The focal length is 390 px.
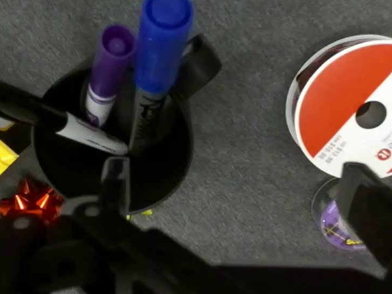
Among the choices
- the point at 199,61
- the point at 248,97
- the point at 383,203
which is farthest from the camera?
the point at 248,97

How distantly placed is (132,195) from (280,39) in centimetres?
14.8

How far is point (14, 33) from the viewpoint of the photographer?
0.27m

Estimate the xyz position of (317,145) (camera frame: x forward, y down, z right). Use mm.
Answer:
(281, -2, 84)

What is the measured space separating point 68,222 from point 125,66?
6.1 centimetres

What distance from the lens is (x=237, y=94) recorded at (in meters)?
0.29

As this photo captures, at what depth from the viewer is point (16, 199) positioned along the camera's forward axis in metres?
0.30

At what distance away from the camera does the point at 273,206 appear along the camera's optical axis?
33.1 cm

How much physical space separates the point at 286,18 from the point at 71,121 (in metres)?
0.17

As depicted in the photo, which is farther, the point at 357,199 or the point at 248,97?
the point at 248,97

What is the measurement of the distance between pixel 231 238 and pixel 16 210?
179 millimetres

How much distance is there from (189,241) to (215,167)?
7.4 cm

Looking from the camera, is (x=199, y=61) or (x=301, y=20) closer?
(x=199, y=61)

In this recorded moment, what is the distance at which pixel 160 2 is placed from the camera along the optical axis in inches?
4.38

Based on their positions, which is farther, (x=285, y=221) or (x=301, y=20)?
(x=285, y=221)

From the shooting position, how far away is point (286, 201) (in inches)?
12.94

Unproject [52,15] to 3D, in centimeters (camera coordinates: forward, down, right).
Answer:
(26.8, -9.3, -10.2)

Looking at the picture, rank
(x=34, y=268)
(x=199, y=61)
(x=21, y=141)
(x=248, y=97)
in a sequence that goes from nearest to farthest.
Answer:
(x=34, y=268), (x=199, y=61), (x=21, y=141), (x=248, y=97)

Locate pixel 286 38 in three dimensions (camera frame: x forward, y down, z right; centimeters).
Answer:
(27.6, -7.5, 6.2)

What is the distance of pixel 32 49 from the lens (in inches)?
10.96

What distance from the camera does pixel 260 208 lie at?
1.088 feet

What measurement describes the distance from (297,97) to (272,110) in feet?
0.10

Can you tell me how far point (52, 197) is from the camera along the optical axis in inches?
12.04
